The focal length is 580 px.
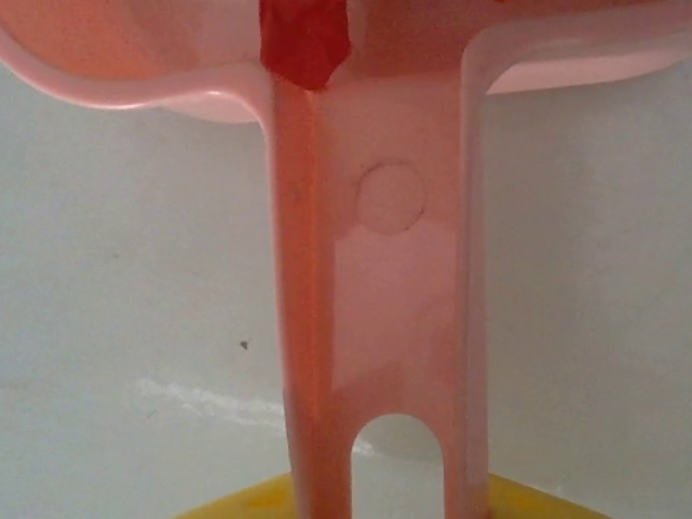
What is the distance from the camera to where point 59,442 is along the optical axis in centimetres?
14.1

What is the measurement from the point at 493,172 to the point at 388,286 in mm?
44

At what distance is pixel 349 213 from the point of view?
0.250 ft

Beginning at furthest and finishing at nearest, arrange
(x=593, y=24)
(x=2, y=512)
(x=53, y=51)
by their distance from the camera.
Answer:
1. (x=2, y=512)
2. (x=53, y=51)
3. (x=593, y=24)

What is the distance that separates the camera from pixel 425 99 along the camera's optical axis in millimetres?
74

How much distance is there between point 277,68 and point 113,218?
2.58 inches

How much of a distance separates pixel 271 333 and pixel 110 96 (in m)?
0.057

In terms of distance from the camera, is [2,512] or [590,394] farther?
[2,512]

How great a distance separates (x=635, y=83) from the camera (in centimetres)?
10.0

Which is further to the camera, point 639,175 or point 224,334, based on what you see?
point 224,334

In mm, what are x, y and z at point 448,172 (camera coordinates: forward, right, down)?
(72, 13, -11)

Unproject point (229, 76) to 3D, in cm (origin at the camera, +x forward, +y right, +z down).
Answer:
(7.7, -1.5, -2.3)

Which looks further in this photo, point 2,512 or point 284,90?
point 2,512

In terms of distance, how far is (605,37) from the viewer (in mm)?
64

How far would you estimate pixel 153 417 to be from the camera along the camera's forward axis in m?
0.133

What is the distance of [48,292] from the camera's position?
0.447 feet

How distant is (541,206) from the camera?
106mm

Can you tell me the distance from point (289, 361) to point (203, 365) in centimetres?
6.1

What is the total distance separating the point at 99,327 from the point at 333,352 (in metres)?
0.079

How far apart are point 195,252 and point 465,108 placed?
0.246 ft

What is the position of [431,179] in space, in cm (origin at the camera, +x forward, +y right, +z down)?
(7.3, 1.1, -1.0)

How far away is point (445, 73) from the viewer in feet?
0.243

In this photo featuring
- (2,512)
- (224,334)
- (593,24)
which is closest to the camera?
(593,24)
